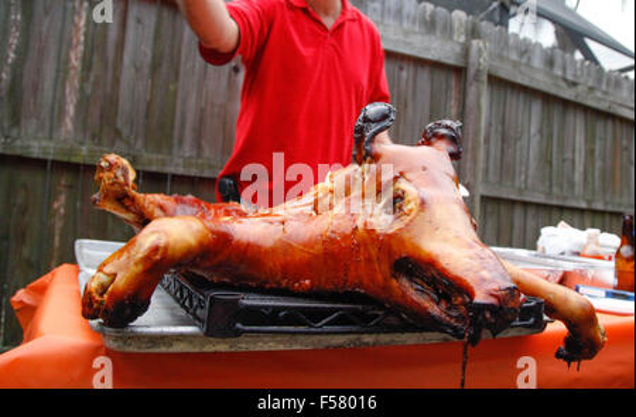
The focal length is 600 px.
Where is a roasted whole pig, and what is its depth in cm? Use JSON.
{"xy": [337, 243], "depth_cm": 87.4}
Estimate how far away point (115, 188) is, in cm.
105.3
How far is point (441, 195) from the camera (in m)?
0.87
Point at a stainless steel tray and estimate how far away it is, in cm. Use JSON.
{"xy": [190, 337], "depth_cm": 78.2}
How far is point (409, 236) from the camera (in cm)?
82.7
